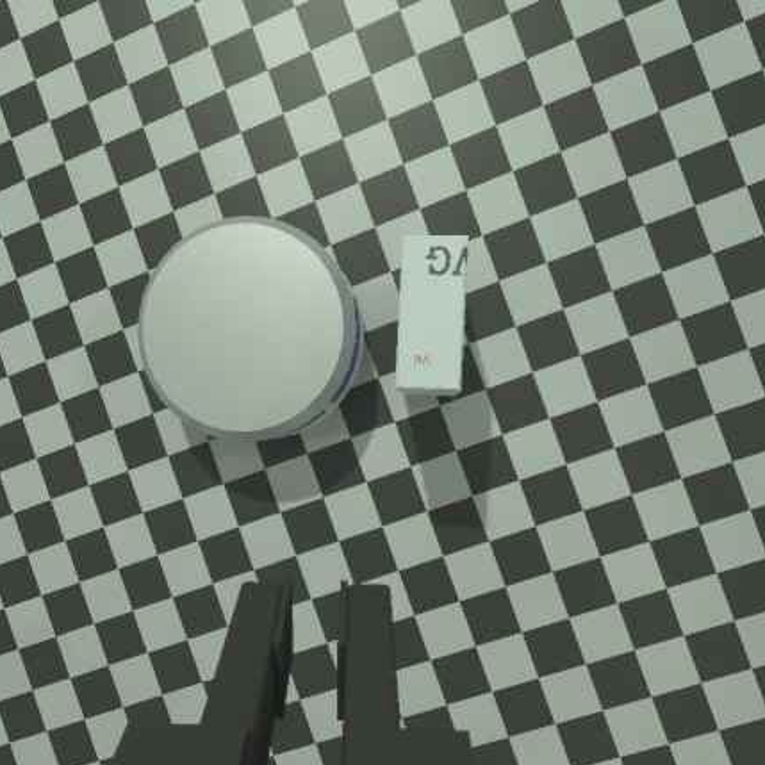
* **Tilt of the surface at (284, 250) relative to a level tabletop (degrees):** 0
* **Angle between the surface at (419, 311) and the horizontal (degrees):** 0
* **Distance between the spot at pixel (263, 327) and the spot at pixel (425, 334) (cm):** 7
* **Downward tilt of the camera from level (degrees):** 85
